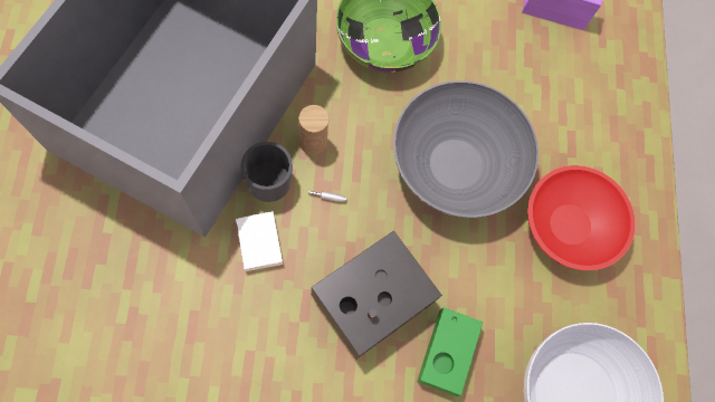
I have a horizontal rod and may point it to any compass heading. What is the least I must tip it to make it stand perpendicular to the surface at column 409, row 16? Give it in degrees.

around 51°

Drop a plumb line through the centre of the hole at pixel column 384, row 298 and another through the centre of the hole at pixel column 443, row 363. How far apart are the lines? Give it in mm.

around 81 millimeters

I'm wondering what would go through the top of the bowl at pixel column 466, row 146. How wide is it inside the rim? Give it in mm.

around 144 millimeters

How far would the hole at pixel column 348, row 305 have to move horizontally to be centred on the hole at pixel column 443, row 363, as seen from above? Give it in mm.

around 105 millimeters

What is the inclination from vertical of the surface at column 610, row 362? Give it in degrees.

around 39°

